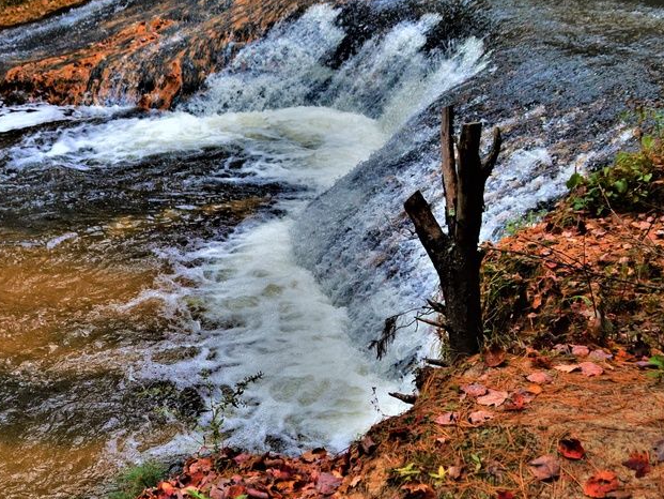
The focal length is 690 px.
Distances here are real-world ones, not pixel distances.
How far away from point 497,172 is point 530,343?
2.39m

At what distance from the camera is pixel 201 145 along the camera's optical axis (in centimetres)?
995

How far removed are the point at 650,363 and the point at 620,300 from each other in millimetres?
732

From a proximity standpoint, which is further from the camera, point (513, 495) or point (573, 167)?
point (573, 167)

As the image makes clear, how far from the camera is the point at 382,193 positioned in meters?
6.96

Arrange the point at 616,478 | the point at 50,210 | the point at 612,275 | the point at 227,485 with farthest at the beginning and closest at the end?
the point at 50,210, the point at 612,275, the point at 227,485, the point at 616,478

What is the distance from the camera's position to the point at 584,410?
11.0 ft

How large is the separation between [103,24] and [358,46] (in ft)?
20.1

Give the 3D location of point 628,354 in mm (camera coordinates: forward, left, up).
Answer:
(3920, -1619, -580)

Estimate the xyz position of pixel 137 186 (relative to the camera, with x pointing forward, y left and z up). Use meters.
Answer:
(8.66, 2.48, 0.79)

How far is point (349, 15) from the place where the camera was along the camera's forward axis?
1095 cm

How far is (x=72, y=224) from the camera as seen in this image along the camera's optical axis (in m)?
7.67

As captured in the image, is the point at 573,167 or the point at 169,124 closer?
the point at 573,167

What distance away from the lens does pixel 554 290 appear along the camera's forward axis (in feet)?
14.9

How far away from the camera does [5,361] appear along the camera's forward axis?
536 centimetres

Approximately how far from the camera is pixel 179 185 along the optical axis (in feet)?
28.5

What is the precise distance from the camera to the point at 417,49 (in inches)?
385

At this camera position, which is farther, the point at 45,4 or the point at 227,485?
the point at 45,4

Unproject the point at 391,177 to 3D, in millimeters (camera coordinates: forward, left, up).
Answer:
(7106, -599, 732)

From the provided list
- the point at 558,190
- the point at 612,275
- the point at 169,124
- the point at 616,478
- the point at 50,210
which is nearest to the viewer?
the point at 616,478

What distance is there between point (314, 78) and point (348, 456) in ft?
26.1

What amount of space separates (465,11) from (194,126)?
432 centimetres

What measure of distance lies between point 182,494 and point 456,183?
2.27 meters
